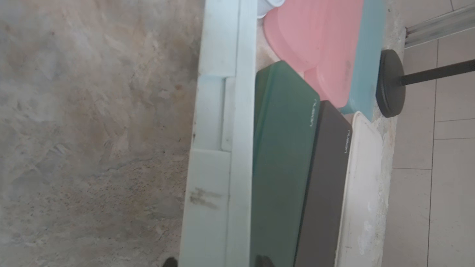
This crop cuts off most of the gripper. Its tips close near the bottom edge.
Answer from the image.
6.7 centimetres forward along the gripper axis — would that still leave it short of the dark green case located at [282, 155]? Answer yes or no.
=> yes
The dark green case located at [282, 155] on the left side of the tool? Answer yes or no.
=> no
